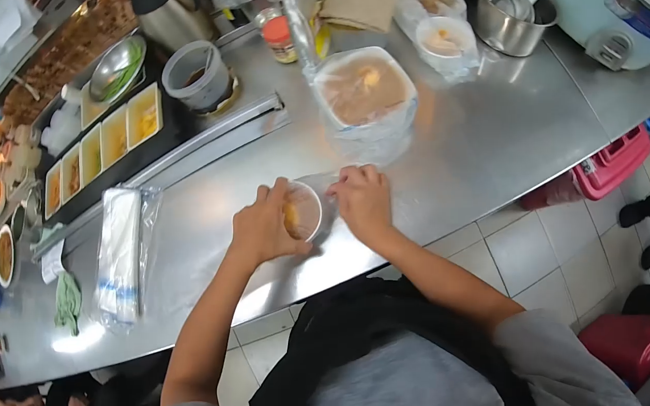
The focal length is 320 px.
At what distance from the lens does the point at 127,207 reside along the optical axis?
23.67 inches

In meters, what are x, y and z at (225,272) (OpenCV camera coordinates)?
(-0.129, 0.090, 0.392)

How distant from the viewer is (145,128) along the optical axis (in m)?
0.62

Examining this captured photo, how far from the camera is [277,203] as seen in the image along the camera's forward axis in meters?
0.47

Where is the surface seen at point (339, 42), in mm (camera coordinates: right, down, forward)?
(26, -327, 590)

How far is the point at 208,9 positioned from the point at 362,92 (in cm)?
48.5

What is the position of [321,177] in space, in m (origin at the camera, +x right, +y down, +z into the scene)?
(-0.005, -0.043, 0.531)

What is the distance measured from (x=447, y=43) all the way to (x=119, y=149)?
74.7 centimetres

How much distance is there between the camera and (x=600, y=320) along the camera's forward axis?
1.14 meters

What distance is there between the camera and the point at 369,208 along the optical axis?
0.46 m

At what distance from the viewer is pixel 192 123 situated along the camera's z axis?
0.61 m

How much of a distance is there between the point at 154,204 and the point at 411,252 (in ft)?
1.68

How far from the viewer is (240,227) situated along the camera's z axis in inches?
17.26

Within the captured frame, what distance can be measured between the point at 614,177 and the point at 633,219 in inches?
40.28

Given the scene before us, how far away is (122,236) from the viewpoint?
0.59 meters

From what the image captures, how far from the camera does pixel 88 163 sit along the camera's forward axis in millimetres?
580

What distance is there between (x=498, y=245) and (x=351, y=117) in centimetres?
105.9
